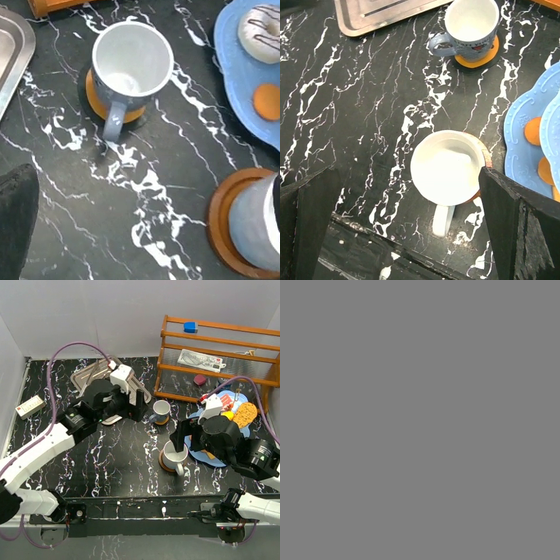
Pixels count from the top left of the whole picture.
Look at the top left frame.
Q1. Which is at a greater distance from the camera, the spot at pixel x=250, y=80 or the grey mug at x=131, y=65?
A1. That would be the spot at pixel x=250, y=80.

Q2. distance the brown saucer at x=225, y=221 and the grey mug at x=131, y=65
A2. I get 17.7 cm.

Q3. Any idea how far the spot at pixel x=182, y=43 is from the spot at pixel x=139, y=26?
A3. I get 11.8 cm.

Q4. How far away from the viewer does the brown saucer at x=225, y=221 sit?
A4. Close to 40.0 cm.

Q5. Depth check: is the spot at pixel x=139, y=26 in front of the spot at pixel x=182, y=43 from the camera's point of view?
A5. yes

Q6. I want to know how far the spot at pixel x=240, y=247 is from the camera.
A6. Somewhere near 37.3 cm.

